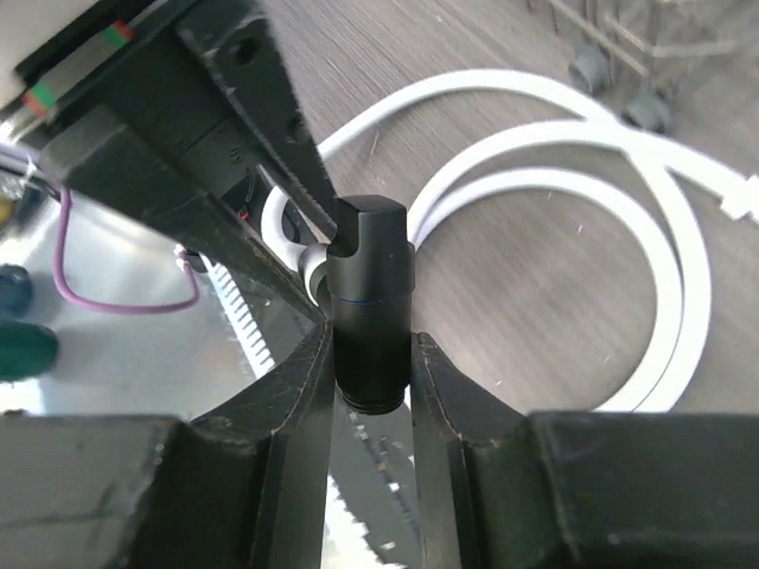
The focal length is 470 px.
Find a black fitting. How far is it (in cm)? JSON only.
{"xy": [370, 254], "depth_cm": 12.3}
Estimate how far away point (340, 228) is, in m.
0.129
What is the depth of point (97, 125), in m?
0.113
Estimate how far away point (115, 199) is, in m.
0.126
